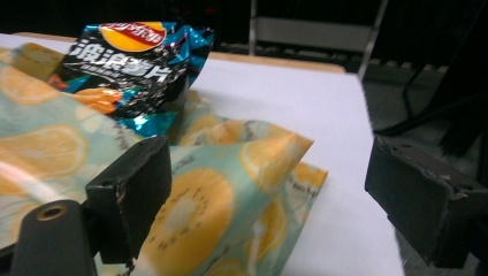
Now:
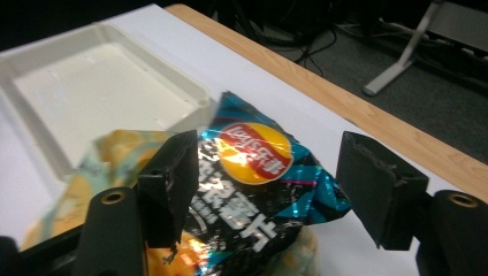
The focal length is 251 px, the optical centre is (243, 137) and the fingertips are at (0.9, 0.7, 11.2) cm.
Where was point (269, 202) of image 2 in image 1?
[159, 59]
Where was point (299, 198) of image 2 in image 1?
[180, 50]
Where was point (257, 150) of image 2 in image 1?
[136, 29]
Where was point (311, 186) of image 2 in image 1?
[184, 41]
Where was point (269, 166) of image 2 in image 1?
[150, 37]
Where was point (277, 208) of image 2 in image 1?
[167, 60]
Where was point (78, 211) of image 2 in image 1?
out of view
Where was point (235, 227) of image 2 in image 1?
[137, 75]
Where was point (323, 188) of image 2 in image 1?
[192, 38]
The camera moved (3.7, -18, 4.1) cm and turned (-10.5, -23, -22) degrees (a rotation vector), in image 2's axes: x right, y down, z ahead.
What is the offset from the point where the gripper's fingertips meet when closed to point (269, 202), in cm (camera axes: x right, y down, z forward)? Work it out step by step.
In image 1: (159, 59)
Lens distortion: small
With the camera's turn undone = (159, 59) rotated by (10.5, 23, 22) degrees = (304, 0)
Disparity in y = 0 - 202 = -202 px
Pixels from centre = 0 - 137 = -137 px
Depth = (focal length · move down - pixels from centre · move ahead) / disparity = (251 · (-18) - (-137) · 4.1) / (-202) = (-4518 - (-561.7)) / (-202) = -3956.3 / (-202) = 19.6 cm
Right of the camera = (x - centre x) · depth / focal length = (269 - 243) · 19.6 / 251 = 2.0 cm
Down from the camera = (y - centre y) · depth / focal length = (202 - 137) · 19.6 / 251 = 5.1 cm
From the fingertips = (right, down, depth) - fingertips = (2.0, 5.1, 19.6) - (0.9, 0.7, 11.2) = (1.1, 4.4, 8.4) cm
Between the fingers? no
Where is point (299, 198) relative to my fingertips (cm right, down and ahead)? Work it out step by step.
In image 1: (180, 50)
Lens distortion: small
With the camera's turn undone = (180, 50) rotated by (10.5, 23, 22) degrees = (330, -5)
Disparity in y = -5 - 198 = -203 px
Pixels from centre = -5 - 137 = -142 px
Depth = (focal length · move down - pixels from centre · move ahead) / disparity = (251 · (-18) - (-142) · 4.1) / (-203) = (-4518 - (-582.2)) / (-203) = -3935.8 / (-203) = 19.4 cm
Right of the camera = (x - centre x) · depth / focal length = (299 - 243) · 19.4 / 251 = 4.3 cm
Down from the camera = (y - centre y) · depth / focal length = (198 - 137) · 19.4 / 251 = 4.7 cm
From the fingertips = (right, down, depth) - fingertips = (4.3, 4.7, 19.4) - (0.9, 0.7, 11.2) = (3.4, 4.0, 8.2) cm
Between the fingers? no
